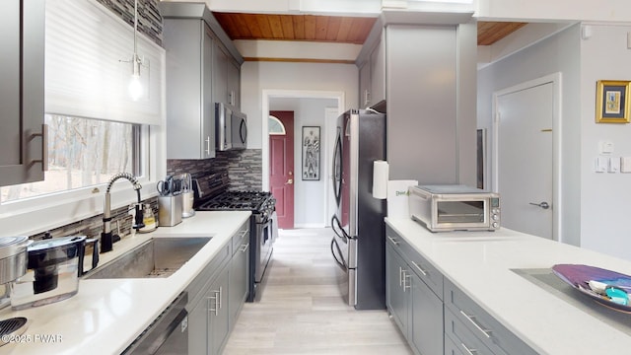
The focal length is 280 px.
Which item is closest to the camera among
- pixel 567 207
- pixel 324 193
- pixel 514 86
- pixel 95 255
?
pixel 95 255

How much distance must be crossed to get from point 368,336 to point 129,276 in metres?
1.67

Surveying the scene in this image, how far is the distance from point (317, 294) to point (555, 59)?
3.12 metres

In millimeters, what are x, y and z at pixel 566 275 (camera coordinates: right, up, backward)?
(973, -380, -1098)

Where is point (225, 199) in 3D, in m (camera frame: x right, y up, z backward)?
(-0.94, -0.23, -2.96)

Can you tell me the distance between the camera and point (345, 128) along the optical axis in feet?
8.33

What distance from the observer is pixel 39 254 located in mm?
960

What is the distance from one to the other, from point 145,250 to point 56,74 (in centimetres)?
101

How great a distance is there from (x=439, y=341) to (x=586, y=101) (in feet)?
7.94

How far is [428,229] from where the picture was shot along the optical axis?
1.93m

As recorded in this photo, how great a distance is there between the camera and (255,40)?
336cm

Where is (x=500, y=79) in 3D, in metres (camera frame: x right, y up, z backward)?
(2.17, 1.15, -3.32)

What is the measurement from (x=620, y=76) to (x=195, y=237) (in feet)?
11.8

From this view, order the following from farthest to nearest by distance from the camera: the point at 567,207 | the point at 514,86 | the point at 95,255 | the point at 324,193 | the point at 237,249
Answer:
the point at 324,193 > the point at 514,86 > the point at 567,207 > the point at 237,249 > the point at 95,255

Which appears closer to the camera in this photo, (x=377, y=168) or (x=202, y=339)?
(x=202, y=339)

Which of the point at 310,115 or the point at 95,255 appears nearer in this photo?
the point at 95,255

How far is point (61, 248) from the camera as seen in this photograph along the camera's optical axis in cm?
100

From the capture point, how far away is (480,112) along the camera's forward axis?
12.0 feet

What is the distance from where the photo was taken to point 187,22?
2.30 metres

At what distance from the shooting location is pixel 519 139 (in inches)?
118

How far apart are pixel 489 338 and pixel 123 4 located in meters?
2.58

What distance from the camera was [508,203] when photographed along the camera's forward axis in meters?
3.14

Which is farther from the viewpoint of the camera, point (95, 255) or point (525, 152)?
point (525, 152)
